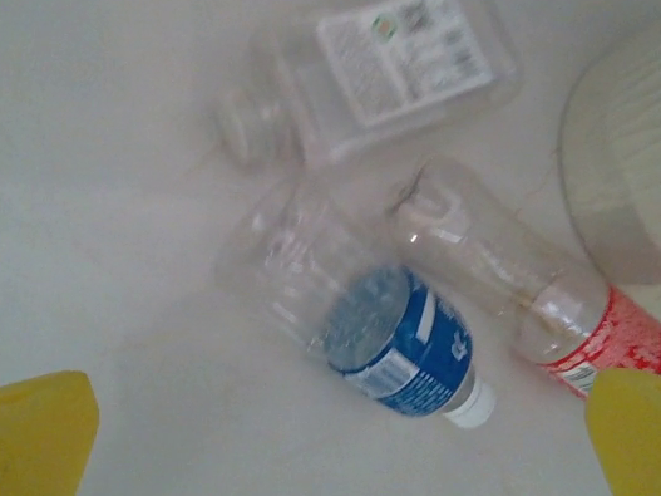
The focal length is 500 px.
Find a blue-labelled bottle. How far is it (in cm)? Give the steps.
Pixel: (395, 343)
Endpoints: (328, 364), (405, 268)
Apparent size = √((405 - 328)² + (364 - 268)²) = 123 px
Physical size ≈ 5.7 cm
Depth = focal length × physical size / apparent size = 500 × 5.7 / 123 = 23.2 cm
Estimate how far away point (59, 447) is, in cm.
8.3
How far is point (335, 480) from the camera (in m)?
0.255
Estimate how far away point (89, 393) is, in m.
0.093
